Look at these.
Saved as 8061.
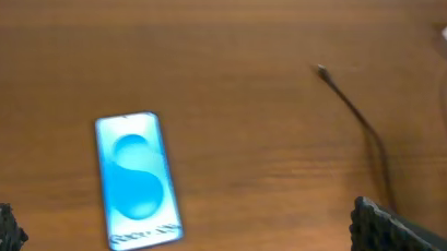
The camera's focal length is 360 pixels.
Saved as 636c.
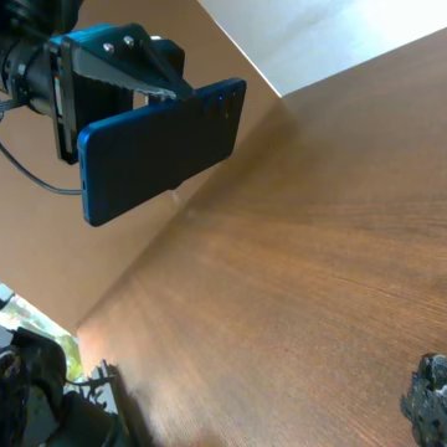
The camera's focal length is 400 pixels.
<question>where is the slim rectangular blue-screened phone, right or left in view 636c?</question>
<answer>Left.</answer>
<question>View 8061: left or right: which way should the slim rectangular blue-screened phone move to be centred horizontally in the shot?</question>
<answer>Right.</answer>
